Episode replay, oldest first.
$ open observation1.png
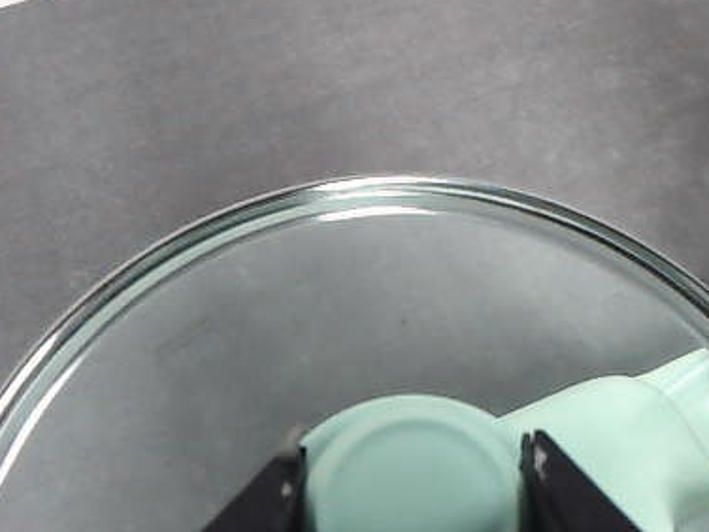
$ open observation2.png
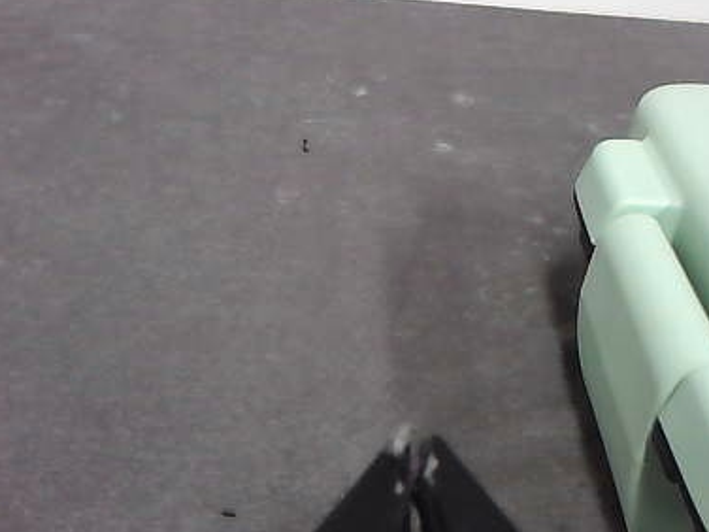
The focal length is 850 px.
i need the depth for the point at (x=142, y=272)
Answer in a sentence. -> The depth is 35.0 centimeters.
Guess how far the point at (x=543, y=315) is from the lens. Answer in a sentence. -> The point at (x=543, y=315) sits about 34.1 centimeters away.
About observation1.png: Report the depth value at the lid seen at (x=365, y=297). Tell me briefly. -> Depth: 41.2 centimeters.
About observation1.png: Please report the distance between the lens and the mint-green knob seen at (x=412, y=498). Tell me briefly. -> 10.4 centimeters.
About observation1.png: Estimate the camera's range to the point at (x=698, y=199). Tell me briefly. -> Maybe 45.1 centimeters.
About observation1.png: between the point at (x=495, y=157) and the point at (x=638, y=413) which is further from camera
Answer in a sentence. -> The point at (x=495, y=157) sits farther back.
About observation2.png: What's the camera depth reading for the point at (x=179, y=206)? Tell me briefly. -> 39.5 centimeters, roughly.
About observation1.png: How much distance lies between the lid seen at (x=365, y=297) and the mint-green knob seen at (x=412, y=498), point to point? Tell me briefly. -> About 30.9 centimeters apart.
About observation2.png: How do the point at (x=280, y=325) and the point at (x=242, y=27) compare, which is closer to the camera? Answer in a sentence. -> The nearer one is the point at (x=280, y=325).
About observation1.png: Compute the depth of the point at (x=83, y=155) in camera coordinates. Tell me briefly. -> 48.2 centimeters or so.
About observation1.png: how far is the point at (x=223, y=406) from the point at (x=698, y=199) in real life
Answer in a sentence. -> I get 27.0 centimeters.
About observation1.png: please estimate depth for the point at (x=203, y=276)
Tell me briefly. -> Close to 16.5 centimeters.
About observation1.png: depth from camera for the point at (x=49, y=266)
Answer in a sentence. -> The point at (x=49, y=266) sits about 44.9 centimeters away.
